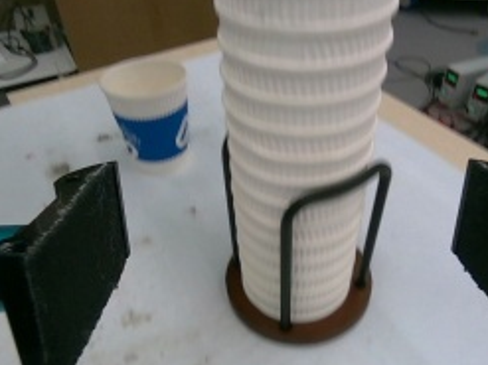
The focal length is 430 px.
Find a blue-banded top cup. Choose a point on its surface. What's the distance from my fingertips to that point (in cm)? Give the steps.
Where the fingertips would meet: at (290, 233), depth ≈ 11.2 cm
Blue-banded top cup: at (141, 83), depth ≈ 41.1 cm
Forward = object depth - fingertip depth = 41.1 - 11.2 = 29.9 cm
Right of the fingertips ≈ -11.9 cm
Down from the fingertips ≈ -12.6 cm
Distance = √(forward² + right² + down²) = √(29.9² + (-11.9)² + (-12.6)²) = 34.6 cm
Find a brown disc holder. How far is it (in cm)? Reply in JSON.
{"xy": [301, 332], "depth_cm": 28.3}
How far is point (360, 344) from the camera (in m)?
0.287
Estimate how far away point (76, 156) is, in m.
0.458
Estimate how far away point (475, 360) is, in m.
0.276
